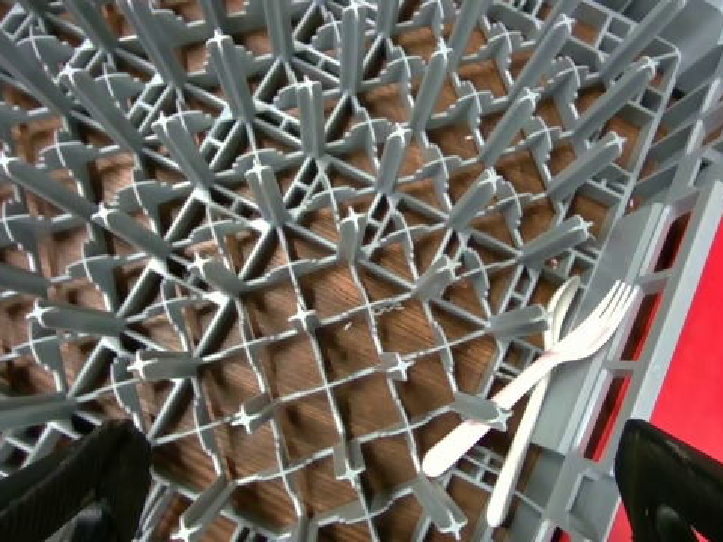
1. Depth of pixel (482,470) from the viewer?
~0.297 meters.
2. Calculate the distance from pixel (518,462) to pixel (85,155).
~0.333 meters.
3. Guess how far pixel (353,297) is from the lens.
~0.321 meters.
4. Depth of pixel (23,110) from the viewer?
~0.338 meters.
